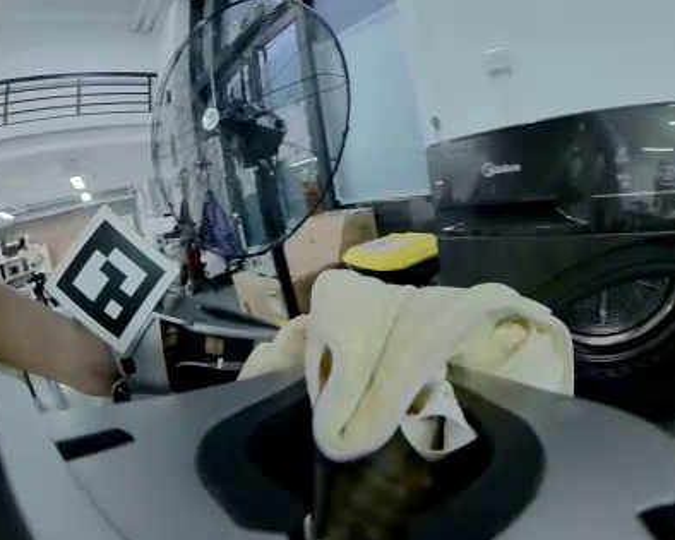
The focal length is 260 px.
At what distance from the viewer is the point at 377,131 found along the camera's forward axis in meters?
1.521

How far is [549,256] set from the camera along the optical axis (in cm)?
24.6

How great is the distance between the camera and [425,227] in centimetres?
156.8

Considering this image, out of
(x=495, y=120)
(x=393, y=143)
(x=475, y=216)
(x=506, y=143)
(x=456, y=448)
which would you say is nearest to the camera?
(x=456, y=448)

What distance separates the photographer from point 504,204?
0.272m

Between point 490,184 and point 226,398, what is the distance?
0.333 meters

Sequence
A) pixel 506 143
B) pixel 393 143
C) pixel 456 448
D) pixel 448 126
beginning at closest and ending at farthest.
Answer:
pixel 456 448 < pixel 506 143 < pixel 448 126 < pixel 393 143

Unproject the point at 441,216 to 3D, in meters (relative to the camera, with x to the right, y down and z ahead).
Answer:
(0.149, -0.075, 0.346)

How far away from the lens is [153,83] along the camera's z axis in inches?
137.88

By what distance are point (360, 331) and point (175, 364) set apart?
16.0cm

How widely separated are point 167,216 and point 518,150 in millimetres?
4957

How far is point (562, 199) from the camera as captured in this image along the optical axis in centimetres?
21.6

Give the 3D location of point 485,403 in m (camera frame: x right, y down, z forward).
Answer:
(0.045, 0.044, 0.070)

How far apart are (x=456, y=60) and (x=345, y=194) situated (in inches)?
48.62

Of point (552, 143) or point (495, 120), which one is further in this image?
point (495, 120)

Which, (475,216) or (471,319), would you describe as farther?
(475,216)

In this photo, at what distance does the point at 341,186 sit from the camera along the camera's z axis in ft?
6.238

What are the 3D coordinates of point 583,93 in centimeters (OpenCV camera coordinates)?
(83.8, -59.2, 51.9)

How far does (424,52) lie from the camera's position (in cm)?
85.9

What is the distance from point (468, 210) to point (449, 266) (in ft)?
0.292

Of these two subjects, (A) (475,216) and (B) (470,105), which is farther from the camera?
(B) (470,105)

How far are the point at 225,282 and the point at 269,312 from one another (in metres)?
2.202

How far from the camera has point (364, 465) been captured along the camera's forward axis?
0.272ft
